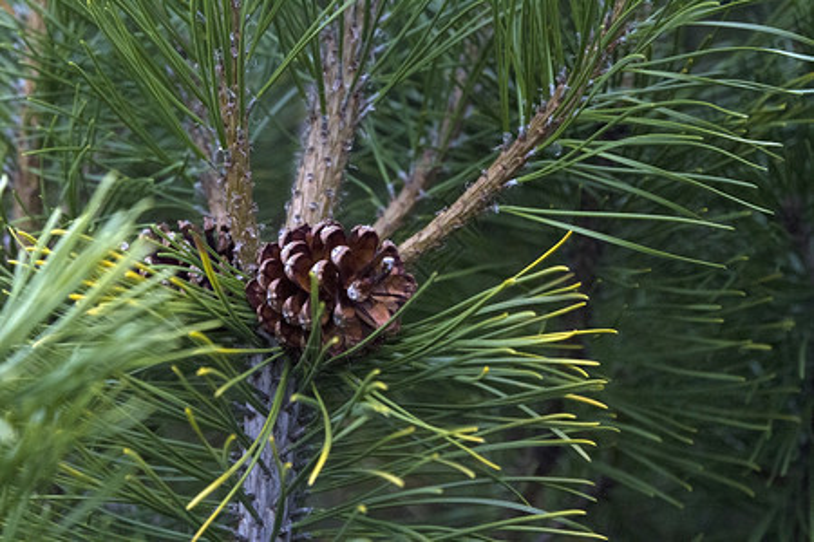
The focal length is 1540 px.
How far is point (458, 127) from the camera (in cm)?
69.8
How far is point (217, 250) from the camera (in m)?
0.56
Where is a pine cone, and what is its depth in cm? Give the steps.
Pixel: (339, 279)
Opposite edges: (246, 291), (413, 279)
Apparent size = sqrt((413 - 246)^2 + (291 - 279)^2) = 167 px
True size ≈ 5.7 cm
Depth = focal length * true size / apparent size = 1540 * 5.7 / 167 = 52.6 cm
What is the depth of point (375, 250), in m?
0.53
